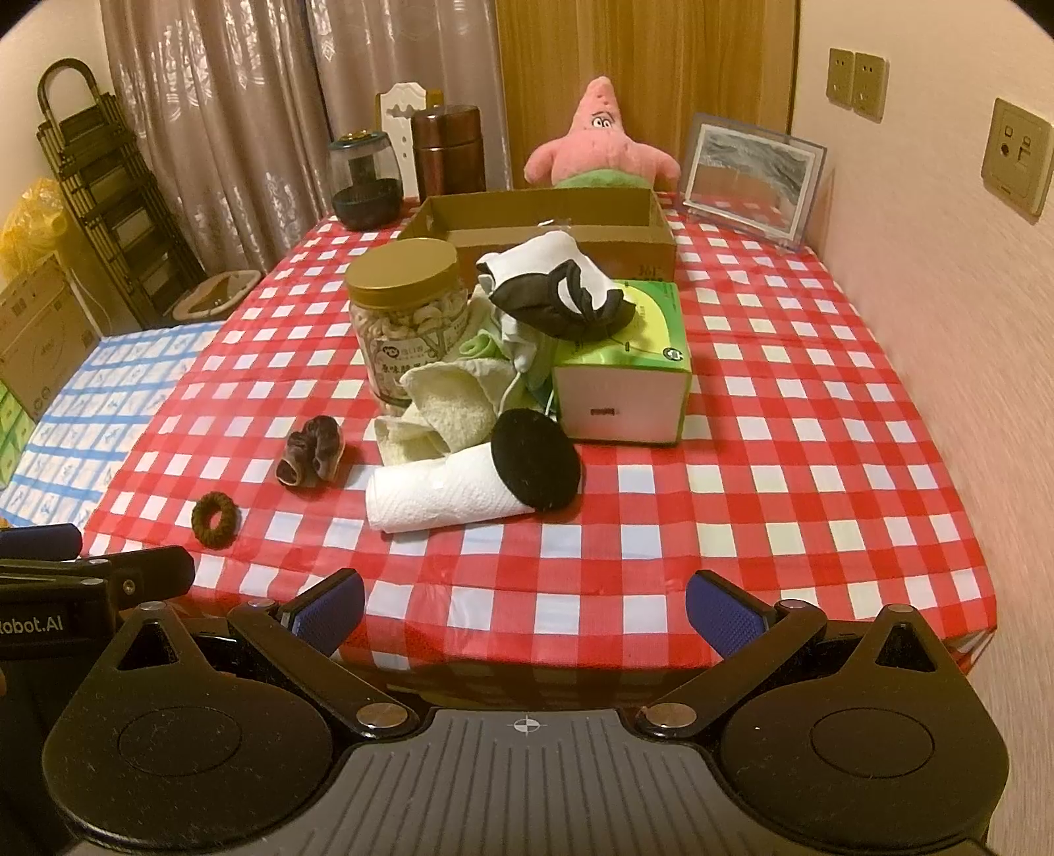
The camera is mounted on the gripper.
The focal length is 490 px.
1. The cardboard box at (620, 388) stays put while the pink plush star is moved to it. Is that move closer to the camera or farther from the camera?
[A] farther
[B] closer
B
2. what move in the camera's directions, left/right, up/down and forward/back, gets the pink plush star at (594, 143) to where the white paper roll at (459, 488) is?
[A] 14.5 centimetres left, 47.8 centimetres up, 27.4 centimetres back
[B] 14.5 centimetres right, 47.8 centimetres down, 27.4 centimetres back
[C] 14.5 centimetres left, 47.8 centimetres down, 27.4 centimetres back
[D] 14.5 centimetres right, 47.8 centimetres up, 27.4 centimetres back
C
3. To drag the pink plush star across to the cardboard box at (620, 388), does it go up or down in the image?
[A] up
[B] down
B
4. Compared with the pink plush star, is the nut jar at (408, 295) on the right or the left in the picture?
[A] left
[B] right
A
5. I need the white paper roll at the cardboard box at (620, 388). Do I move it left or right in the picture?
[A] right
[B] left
A
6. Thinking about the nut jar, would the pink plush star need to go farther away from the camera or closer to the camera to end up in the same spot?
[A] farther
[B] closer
B
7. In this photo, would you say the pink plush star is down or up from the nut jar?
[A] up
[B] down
A
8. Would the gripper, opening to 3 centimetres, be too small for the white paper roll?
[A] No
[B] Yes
B
